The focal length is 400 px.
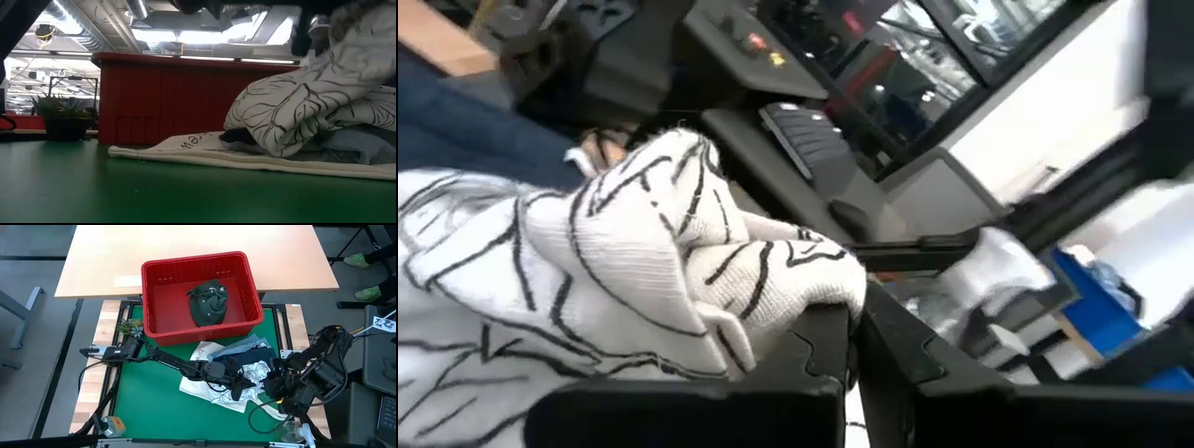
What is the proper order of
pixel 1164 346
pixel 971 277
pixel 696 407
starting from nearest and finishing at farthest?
pixel 696 407, pixel 971 277, pixel 1164 346

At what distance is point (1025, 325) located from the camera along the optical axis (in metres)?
1.819

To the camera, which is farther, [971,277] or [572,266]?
[971,277]

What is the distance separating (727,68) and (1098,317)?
1.820m

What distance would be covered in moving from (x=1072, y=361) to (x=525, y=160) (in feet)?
9.077

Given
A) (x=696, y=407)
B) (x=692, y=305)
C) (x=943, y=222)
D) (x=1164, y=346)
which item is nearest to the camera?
(x=696, y=407)

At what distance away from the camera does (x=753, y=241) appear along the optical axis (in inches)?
4.27

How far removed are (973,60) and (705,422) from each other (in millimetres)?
3018

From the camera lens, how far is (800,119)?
81.7cm

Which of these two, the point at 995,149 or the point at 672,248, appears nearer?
the point at 672,248

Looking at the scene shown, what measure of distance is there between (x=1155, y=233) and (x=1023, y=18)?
152.3 cm

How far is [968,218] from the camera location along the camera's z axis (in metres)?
1.233

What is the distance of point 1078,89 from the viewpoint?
2419 mm

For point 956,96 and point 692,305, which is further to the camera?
point 956,96

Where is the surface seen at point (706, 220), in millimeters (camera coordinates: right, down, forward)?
(-23, -2, 99)

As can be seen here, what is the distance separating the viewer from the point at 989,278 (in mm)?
296

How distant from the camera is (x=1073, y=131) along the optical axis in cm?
247.9

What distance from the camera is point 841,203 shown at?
0.688m

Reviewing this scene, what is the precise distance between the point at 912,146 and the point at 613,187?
290.2 centimetres

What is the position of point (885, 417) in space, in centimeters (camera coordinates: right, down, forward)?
(1.5, 3.4, 7.2)

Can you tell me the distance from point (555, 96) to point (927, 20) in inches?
114.86

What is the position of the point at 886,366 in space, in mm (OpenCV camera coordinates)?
(15, 24, 69)

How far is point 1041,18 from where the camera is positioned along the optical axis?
95.91 inches
